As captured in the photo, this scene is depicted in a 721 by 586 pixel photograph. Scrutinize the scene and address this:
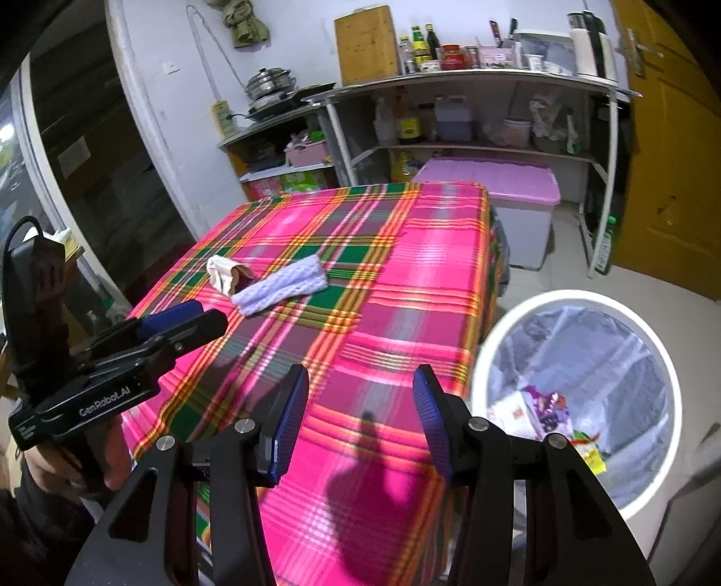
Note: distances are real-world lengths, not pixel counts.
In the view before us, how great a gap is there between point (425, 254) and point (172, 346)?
10.46 inches

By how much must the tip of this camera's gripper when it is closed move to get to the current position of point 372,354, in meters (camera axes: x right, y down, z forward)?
(0.011, 0.007, 0.099)

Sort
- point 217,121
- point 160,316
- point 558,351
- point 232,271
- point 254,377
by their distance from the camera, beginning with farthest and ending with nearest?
point 217,121 > point 232,271 > point 558,351 > point 254,377 > point 160,316

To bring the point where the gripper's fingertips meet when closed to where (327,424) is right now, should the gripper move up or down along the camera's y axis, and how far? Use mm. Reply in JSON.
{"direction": "down", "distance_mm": 54}

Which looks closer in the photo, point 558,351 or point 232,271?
point 558,351

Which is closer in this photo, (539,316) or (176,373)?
(539,316)

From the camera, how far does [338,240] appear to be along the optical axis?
1.246ft

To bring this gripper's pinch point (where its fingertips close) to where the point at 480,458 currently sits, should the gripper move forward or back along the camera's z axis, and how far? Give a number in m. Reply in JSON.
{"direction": "back", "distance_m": 0.069}

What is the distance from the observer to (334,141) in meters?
0.97

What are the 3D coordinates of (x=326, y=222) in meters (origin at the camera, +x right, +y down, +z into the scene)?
(-0.051, -0.129, 0.431)

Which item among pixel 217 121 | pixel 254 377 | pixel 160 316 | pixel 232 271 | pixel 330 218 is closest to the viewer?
pixel 160 316

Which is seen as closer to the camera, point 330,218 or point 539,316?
point 539,316

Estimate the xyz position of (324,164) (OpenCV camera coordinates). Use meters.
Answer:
(-0.145, -0.582, 1.056)

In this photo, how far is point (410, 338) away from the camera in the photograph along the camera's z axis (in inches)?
9.08

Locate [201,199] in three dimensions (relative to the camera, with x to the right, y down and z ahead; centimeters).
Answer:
(-84.4, -55.9, 124.1)

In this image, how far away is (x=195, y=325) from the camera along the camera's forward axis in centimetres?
14.3

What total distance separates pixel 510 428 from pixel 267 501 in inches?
7.52

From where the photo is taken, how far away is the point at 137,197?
2140mm

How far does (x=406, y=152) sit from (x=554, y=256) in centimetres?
83.8

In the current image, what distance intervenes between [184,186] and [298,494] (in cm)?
150.6

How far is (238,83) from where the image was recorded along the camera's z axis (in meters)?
1.12

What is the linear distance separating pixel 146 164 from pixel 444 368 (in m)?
3.42

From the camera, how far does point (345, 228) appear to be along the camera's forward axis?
39.8cm

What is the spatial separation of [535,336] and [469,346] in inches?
4.87

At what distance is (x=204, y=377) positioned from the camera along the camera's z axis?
10.08 inches

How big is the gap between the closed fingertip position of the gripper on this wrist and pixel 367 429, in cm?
7.5

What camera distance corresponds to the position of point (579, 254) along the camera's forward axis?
89.3 centimetres
